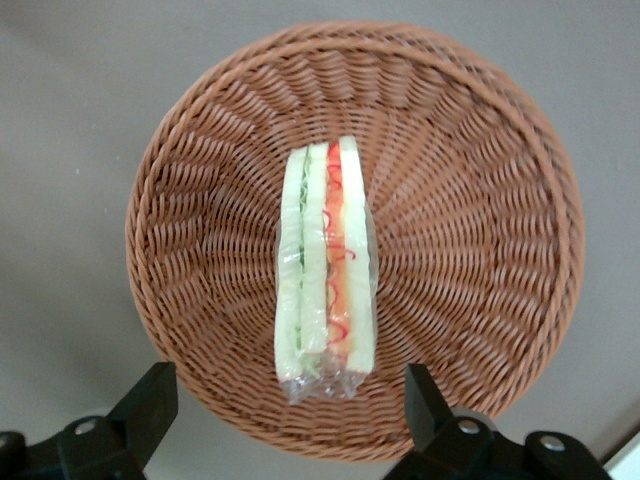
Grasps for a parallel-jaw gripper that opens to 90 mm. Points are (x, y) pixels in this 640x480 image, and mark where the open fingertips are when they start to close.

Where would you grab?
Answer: [[247, 308], [408, 291]]

